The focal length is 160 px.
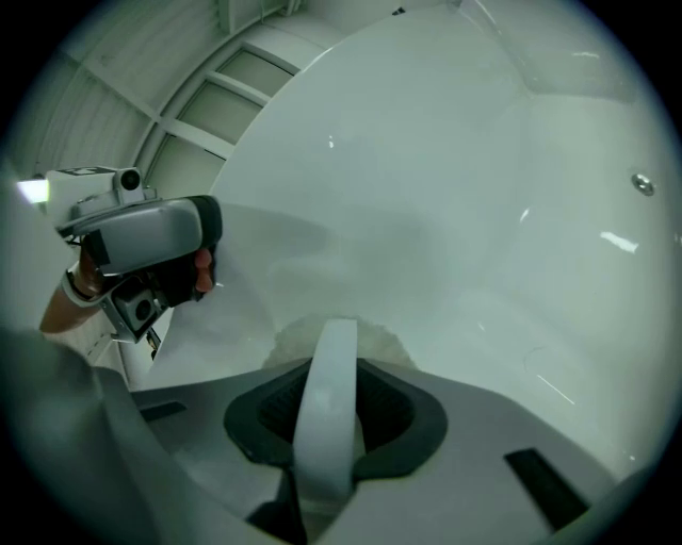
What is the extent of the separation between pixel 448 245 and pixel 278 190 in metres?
0.227

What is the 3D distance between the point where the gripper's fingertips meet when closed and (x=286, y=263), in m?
0.095

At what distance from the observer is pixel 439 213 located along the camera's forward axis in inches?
7.37

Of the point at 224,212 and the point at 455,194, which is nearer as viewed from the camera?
the point at 224,212

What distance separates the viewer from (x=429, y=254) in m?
0.199

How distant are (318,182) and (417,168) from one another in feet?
0.398

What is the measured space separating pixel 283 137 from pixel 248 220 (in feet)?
0.283

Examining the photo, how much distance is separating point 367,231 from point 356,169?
0.065 metres

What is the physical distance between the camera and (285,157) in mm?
125

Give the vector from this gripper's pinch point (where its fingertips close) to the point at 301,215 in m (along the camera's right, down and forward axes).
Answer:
(-0.031, -0.113, 0.039)

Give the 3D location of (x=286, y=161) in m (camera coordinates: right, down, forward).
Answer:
(-0.051, -0.109, 0.126)

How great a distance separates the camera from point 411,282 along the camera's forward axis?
0.196 m

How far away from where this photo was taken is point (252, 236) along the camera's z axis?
0.456 feet

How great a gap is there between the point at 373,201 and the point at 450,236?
132 mm

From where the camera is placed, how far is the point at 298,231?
150 mm

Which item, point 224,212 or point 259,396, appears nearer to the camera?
point 259,396

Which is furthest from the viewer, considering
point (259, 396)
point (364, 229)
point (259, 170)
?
point (364, 229)

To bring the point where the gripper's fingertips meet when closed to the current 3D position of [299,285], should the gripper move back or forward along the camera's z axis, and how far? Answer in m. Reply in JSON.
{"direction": "forward", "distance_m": 0.055}

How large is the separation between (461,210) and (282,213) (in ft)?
0.792

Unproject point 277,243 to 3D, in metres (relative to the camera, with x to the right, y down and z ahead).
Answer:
(-0.061, -0.034, 0.147)

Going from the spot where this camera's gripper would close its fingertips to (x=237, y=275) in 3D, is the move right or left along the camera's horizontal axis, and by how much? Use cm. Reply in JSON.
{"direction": "left", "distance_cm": 9.5}

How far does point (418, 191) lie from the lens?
0.170 metres

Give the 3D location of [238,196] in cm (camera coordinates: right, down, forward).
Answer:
(-9.6, -7.7, 12.6)

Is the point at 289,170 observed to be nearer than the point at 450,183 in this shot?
Yes

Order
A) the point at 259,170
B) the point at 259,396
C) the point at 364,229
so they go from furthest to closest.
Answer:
1. the point at 364,229
2. the point at 259,170
3. the point at 259,396

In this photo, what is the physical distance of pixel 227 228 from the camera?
0.429ft

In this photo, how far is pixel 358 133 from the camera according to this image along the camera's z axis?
0.432 feet
